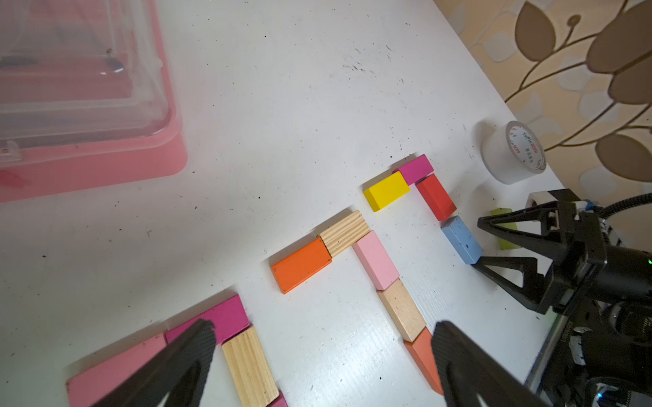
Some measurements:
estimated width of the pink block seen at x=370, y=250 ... 3.2 centimeters
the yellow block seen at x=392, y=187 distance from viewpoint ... 30.4 centimeters
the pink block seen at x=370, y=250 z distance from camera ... 26.5 centimeters
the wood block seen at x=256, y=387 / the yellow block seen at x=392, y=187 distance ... 24.9 centimeters
